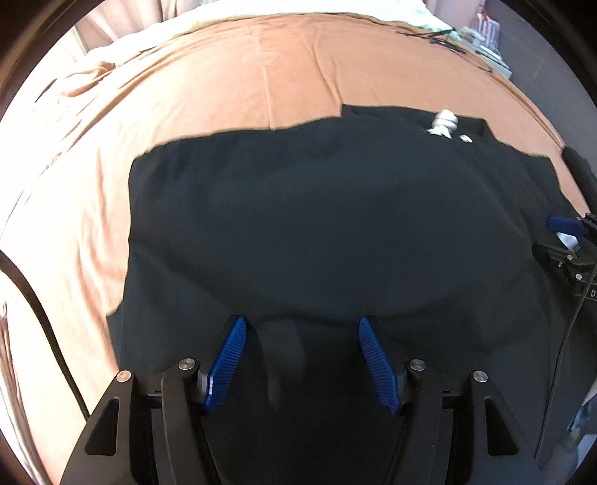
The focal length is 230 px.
[request] What's the z-distance of the large black garment at (317, 223) from the camera? (Unit: cm) Roughly is fine. Use a full sentence.
[reply] The distance between the camera and the large black garment at (317, 223) comes out to 13 centimetres.
[request] distance from camera to pixel (482, 357)? (Unit: cm) Roughly is fine. Use a full sentence.
[reply] Along the camera's viewing axis, pixel (482, 357) is 10 centimetres out.
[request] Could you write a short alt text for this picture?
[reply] Robot grippers with blue-tipped fingers reach toward a dark cloth item spread on a peach-coloured sheet.
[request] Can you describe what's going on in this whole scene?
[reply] A large piece of black fabric, which looks like a garment, is spread out over a peach-coloured sheet. Black gripper fingers with blue pads are at the bottom of the view, and part of another black device with a blue tip shows at the right edge. Some clutter is visible in the top right corner, and the corners of the picture are darkened by the round edge of the lens view.
[request] Could you estimate how much farther the brown bedspread at (243, 75) is from the camera than pixel (335, 130)? (Unit: cm) Roughly is fine. Use a full sentence.
[reply] Relative to the camera, the brown bedspread at (243, 75) is deeper than pixel (335, 130) by 5 centimetres.
[request] Estimate the extra distance from the camera to pixel (377, 68) compared with pixel (132, 186). (Unit: cm) Roughly is fine. Use a full sentence.
[reply] Relative to pixel (132, 186), pixel (377, 68) is further back by 7 centimetres.
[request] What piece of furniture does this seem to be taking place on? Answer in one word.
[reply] Bed
